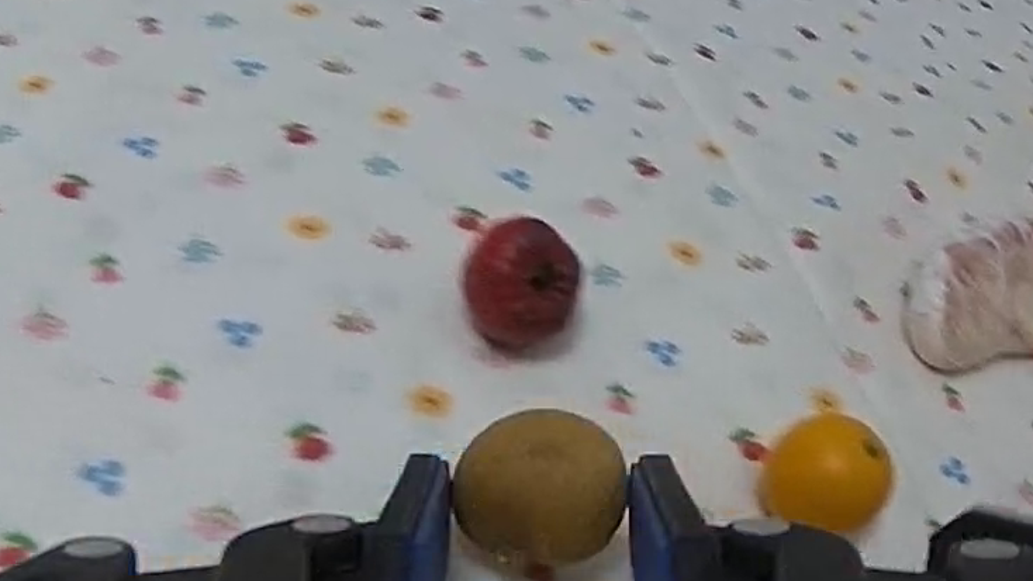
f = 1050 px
> In the wrist camera image, does the orange citrus need to be moved right or left to be at the brown-green kiwi?
left
> To land on the brown-green kiwi, should the dark red fruit at (521, 280) move up or down on screen?
down
> To get the dark red fruit at (521, 280) onto the orange citrus, is the required image direction down or up?
down
> Considering only width, is the dark red fruit at (521, 280) narrow enough to pass between fingers opened to 10 mm? (Y/N)
N.
> The dark red fruit at (521, 280) is the destination. Which way should the orange citrus be pushed: left or right?
left
